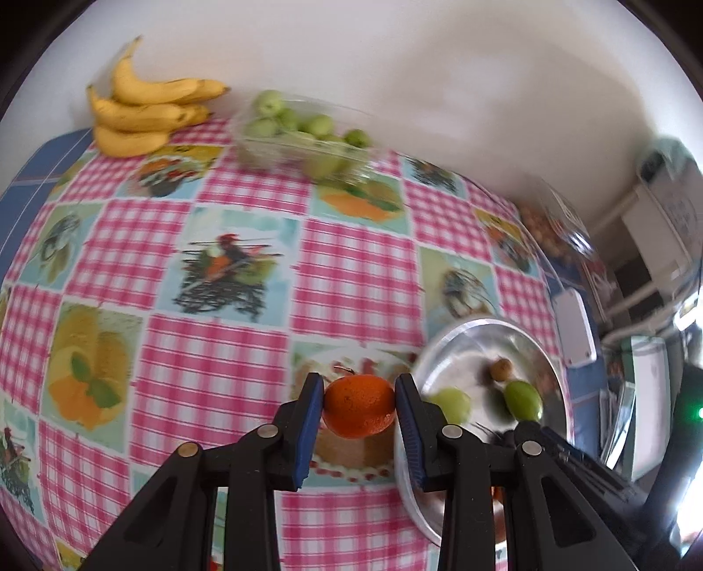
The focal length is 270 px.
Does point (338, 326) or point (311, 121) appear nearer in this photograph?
point (338, 326)

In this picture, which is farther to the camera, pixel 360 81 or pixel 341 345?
pixel 360 81

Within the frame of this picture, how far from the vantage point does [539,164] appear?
373mm

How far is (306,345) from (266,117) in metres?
0.285

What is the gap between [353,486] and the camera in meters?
0.177

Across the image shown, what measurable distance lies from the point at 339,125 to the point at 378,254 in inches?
8.44

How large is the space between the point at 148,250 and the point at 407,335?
264mm

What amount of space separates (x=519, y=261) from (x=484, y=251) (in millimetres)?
79

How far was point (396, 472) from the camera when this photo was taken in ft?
0.530

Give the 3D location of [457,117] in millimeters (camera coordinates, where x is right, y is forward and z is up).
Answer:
(161, 327, 305)

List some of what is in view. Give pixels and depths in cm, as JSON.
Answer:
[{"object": "steel bowl", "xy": [444, 347], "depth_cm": 22.1}, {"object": "orange", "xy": [359, 406], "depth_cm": 10.5}, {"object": "checked cloth", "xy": [211, 281], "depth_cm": 20.9}]

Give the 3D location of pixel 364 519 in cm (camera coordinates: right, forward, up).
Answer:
(0.6, 16.6, -16.5)

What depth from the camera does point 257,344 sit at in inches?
7.92

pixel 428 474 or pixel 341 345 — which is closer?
pixel 428 474

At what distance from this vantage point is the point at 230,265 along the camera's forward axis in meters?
0.220

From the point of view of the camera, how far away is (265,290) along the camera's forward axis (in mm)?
221

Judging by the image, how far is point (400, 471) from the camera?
161mm

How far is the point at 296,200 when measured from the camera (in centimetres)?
26.9
